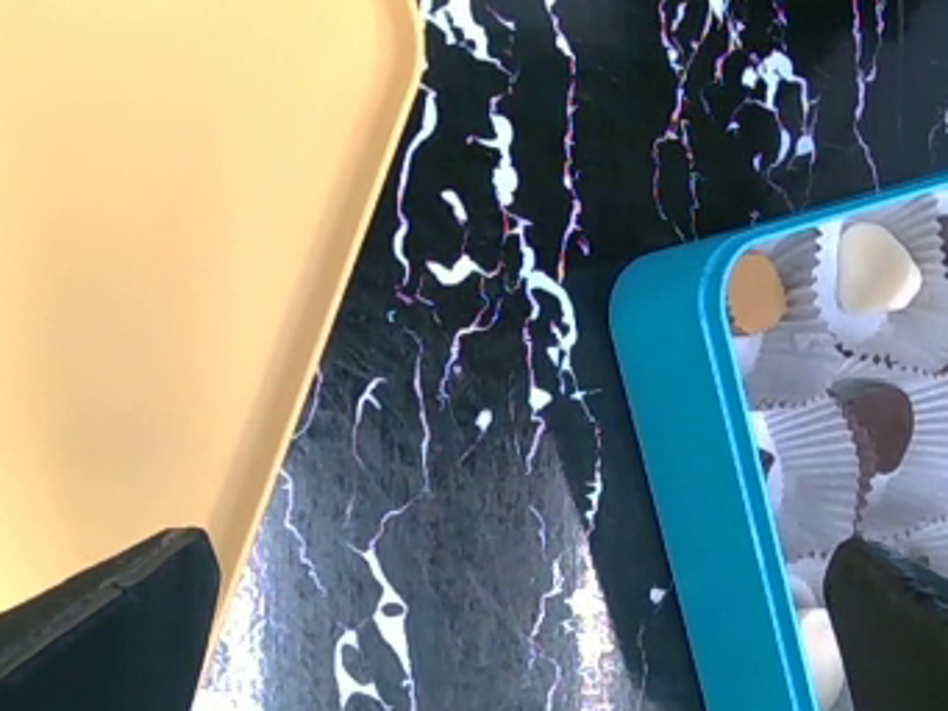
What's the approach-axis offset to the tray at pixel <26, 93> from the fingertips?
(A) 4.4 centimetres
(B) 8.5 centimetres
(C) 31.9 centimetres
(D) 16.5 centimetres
D
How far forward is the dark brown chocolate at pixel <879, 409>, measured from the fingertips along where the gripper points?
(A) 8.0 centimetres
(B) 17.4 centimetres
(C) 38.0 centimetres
B
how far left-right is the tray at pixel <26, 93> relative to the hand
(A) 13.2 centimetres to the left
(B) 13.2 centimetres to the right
A
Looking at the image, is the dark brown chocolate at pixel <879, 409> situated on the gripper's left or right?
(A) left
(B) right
B
